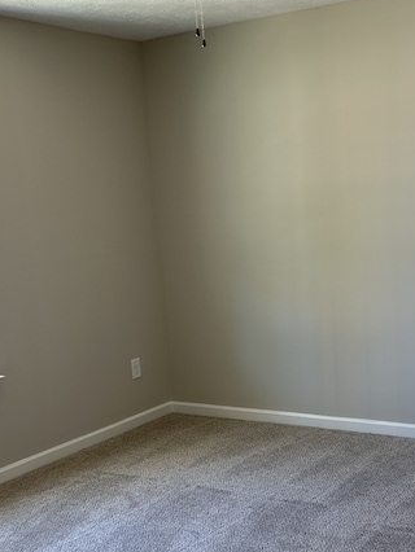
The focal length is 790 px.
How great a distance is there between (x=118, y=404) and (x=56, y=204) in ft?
4.40

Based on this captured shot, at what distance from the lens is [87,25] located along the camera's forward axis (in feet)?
15.4

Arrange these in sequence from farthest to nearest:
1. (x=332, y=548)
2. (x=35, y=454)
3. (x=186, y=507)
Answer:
1. (x=35, y=454)
2. (x=186, y=507)
3. (x=332, y=548)

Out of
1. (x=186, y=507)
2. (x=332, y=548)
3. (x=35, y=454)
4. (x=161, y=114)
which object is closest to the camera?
(x=332, y=548)

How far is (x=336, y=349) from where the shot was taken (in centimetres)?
472

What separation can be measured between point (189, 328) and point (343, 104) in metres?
1.79

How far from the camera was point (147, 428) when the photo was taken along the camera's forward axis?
5.12 meters

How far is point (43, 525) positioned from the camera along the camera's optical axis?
3625 mm

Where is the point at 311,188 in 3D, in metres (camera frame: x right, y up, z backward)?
(0.62, 0.51, -4.73)

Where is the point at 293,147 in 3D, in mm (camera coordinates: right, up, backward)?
(517, 760, -4768)

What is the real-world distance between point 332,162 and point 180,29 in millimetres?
1240

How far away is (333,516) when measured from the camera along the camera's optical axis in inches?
135

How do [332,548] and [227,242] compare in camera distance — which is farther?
[227,242]

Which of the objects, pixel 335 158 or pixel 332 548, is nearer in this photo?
pixel 332 548

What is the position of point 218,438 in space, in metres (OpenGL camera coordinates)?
(0.07, -1.00, -4.76)

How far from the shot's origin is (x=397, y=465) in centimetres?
401

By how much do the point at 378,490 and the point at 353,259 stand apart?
1.46 metres

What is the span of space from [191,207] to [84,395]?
4.62ft

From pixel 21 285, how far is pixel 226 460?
149 centimetres

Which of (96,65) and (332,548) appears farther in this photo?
(96,65)

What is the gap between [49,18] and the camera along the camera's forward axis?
448cm

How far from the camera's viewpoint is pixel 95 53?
4.95 meters

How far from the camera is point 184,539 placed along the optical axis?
335cm
